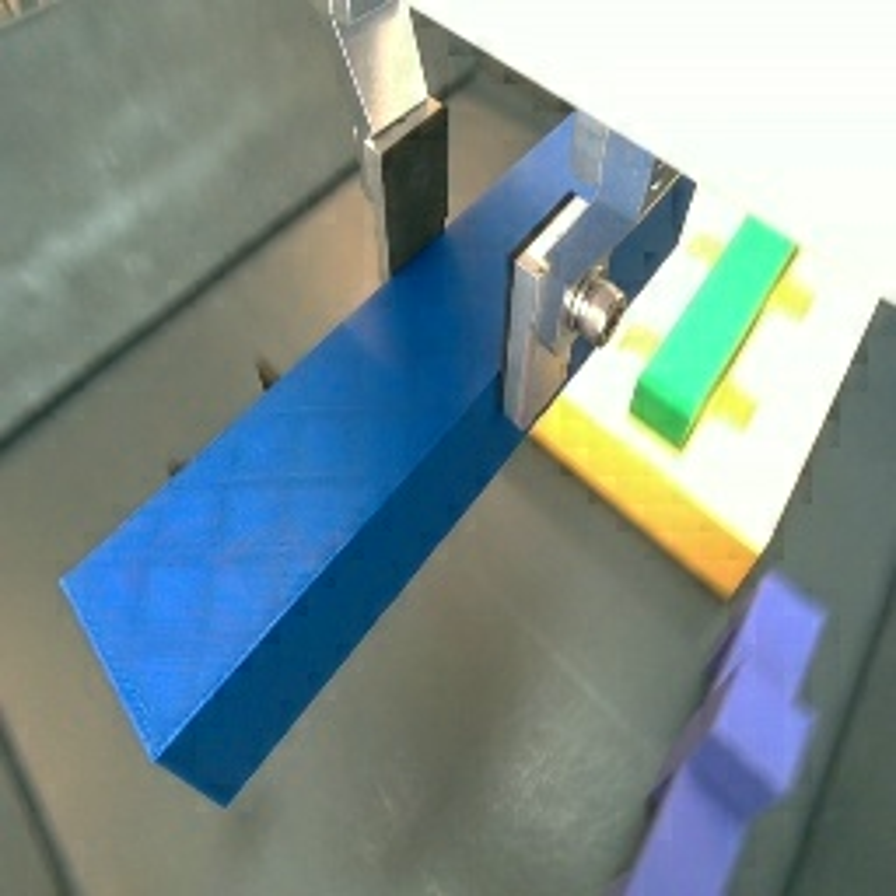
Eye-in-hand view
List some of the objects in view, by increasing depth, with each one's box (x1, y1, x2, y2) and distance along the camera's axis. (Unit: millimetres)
purple plastic block: [686, 665, 816, 819], 220 mm
purple plastic block: [612, 766, 749, 896], 235 mm
purple plastic block: [707, 570, 826, 696], 276 mm
green rectangular block: [630, 217, 798, 448], 328 mm
yellow block: [532, 396, 760, 598], 375 mm

